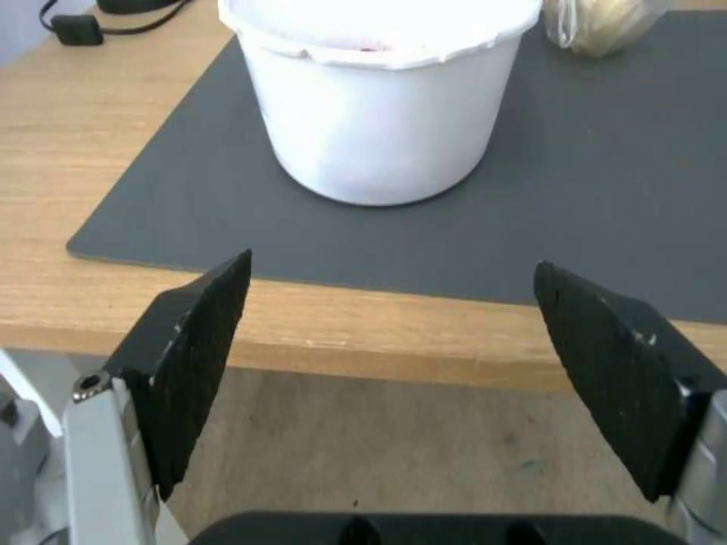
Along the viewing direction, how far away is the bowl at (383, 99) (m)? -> 0.21 m.
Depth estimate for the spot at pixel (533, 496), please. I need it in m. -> 0.87 m from the camera.
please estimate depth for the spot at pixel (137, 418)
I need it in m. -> It's roughly 0.08 m from the lens.
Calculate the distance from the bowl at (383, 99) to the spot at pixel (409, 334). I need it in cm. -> Roughly 10 cm.
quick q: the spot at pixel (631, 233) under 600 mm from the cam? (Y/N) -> Y
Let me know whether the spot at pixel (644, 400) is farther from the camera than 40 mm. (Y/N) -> Y
